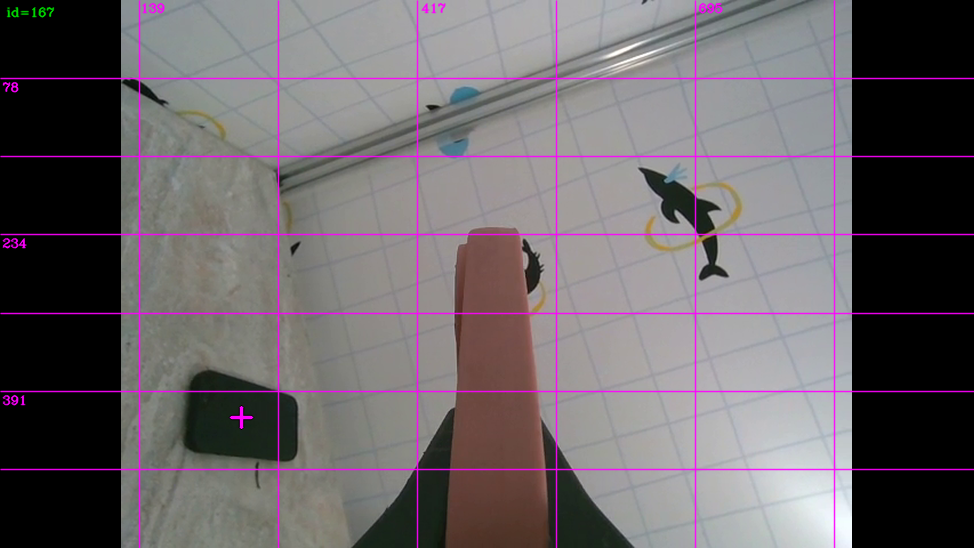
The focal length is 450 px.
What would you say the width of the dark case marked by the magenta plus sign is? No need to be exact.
3 inches
